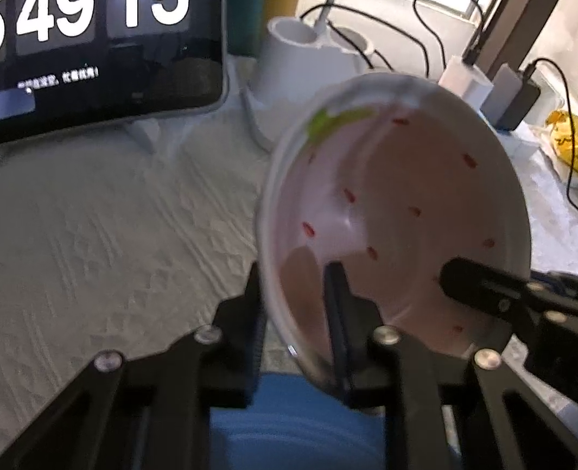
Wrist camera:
measured depth of point (227, 364): 8 centimetres
nearer of point (139, 331) and the blue dish at pixel (298, 446): The blue dish at pixel (298, 446)
deeper of point (280, 45) and point (518, 120): Point (518, 120)
tablet pixel: (74, 30)
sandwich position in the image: No sandwich in view
